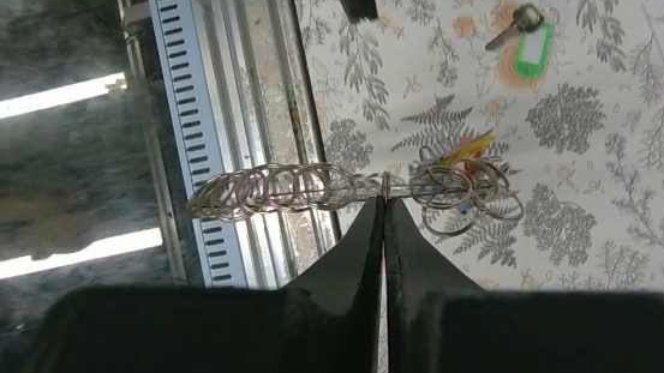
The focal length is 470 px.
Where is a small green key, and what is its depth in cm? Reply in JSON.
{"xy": [534, 42], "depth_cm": 39.4}
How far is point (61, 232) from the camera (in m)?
0.44
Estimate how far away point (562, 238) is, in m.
0.40
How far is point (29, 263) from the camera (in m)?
0.45
